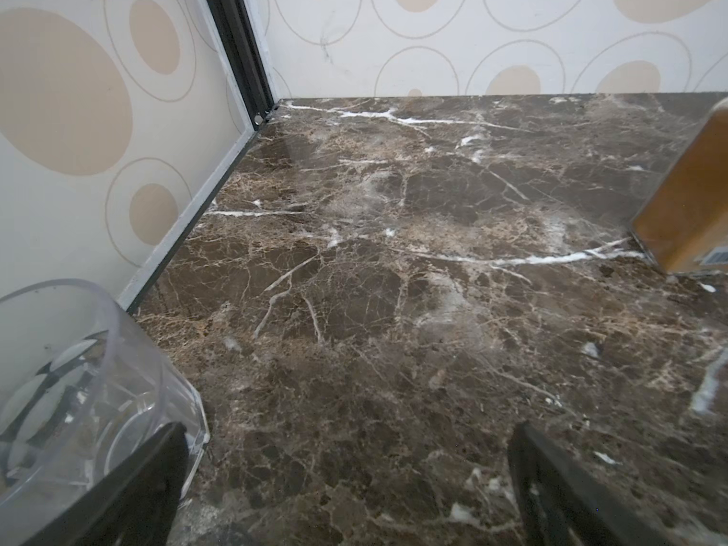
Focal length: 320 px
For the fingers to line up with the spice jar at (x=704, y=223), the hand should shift 181 millimetres right.
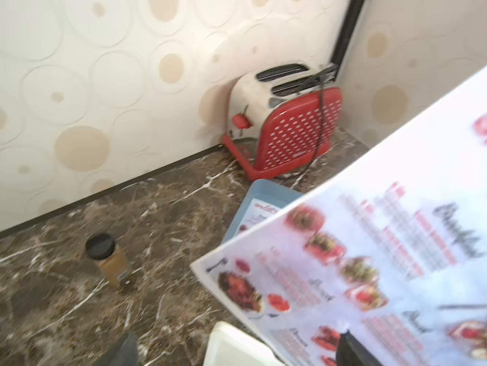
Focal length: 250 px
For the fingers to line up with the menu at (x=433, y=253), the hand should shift 81 millimetres right.
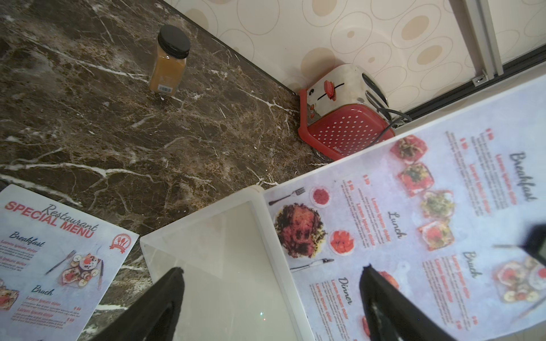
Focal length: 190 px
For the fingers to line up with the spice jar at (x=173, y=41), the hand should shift 139 millimetres left.
